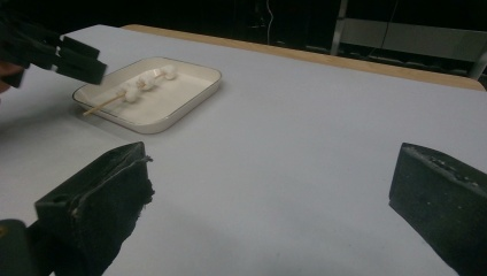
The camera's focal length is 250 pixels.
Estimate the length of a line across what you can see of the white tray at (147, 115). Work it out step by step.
Real size ≈ 15.5 cm
Opposite edges: (102, 117), (210, 69)
Size in pixels = √((210 - 102)² + (117 - 69)²) = 118 px
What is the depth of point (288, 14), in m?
1.70
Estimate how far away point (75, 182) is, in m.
0.06
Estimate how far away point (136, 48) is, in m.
0.49
